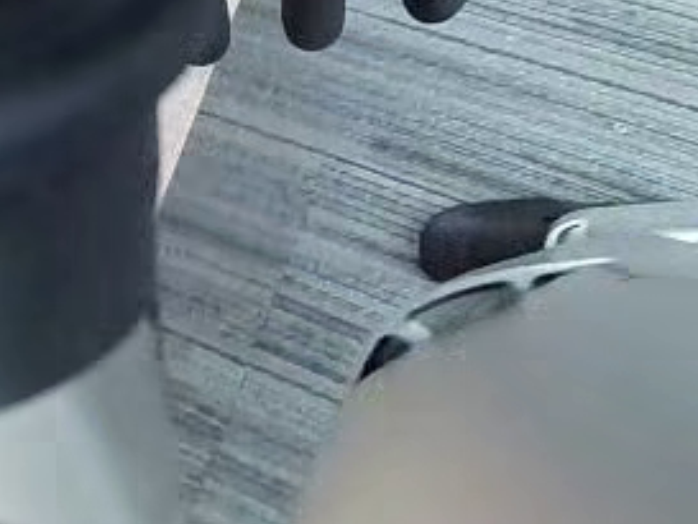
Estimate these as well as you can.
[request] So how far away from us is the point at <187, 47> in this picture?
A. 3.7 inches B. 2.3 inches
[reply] B
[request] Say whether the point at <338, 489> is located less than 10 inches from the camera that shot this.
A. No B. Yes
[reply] B
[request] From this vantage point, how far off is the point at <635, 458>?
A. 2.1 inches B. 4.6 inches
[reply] B
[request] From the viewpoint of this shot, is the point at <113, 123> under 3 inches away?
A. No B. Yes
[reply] B
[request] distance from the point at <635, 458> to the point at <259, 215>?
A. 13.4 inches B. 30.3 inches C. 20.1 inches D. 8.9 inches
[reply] C
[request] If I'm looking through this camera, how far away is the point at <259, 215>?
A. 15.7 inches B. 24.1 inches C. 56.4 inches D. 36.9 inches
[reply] B
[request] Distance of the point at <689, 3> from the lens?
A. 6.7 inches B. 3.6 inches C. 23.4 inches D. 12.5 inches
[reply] C
